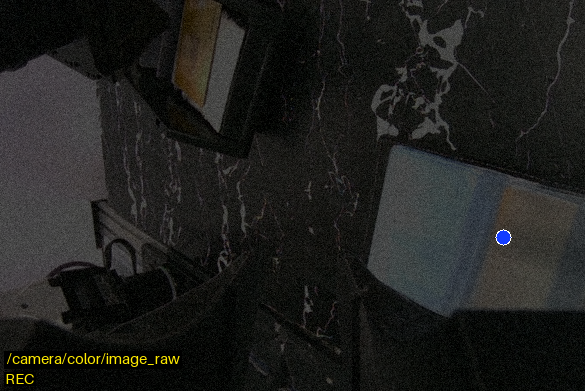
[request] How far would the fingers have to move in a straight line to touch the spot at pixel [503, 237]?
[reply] It's 0.124 m.
